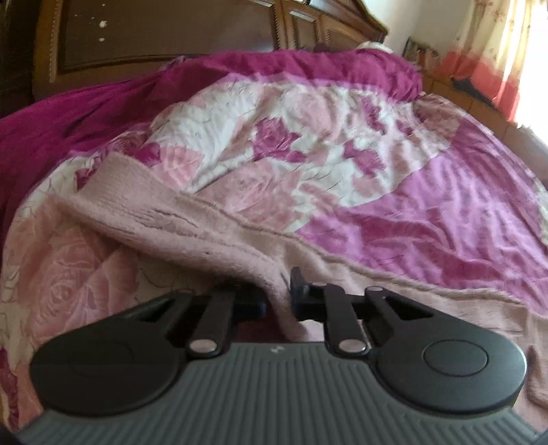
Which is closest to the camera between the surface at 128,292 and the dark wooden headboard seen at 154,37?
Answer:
Going with the surface at 128,292.
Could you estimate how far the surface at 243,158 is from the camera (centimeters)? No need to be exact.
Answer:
Depth: 29 centimeters.
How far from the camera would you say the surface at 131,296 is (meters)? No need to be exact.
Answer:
Looks like 0.13 meters.
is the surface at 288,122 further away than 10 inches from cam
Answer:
yes
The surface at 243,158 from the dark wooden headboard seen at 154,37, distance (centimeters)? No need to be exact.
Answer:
I'd say 48 centimeters.
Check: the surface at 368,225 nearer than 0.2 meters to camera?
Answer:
no
